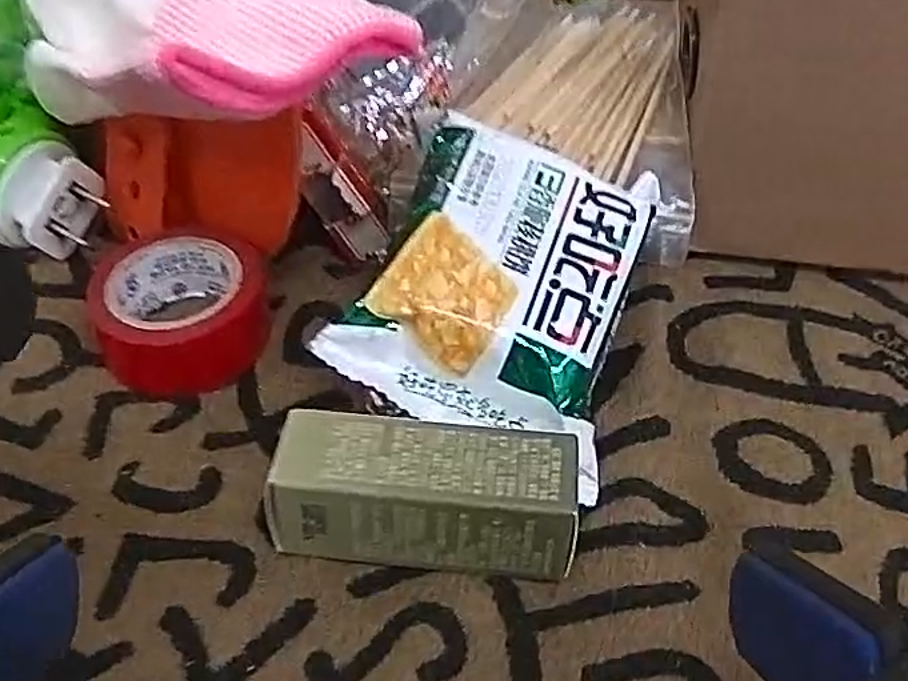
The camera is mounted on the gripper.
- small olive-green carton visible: 1.
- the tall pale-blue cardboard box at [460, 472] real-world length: Can't see any tall pale-blue cardboard box.
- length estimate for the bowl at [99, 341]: Bowl not visible.
